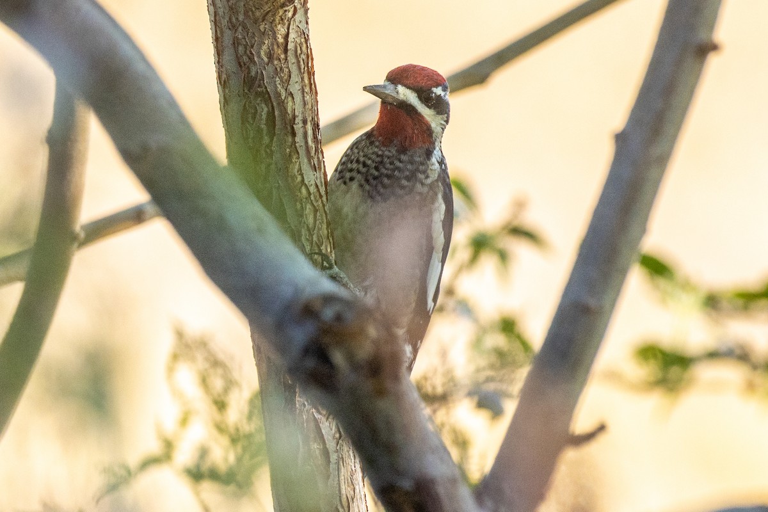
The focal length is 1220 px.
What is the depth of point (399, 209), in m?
0.70
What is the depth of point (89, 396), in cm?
40.7
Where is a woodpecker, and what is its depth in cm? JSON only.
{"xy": [397, 202], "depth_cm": 69.7}
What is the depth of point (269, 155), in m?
0.54
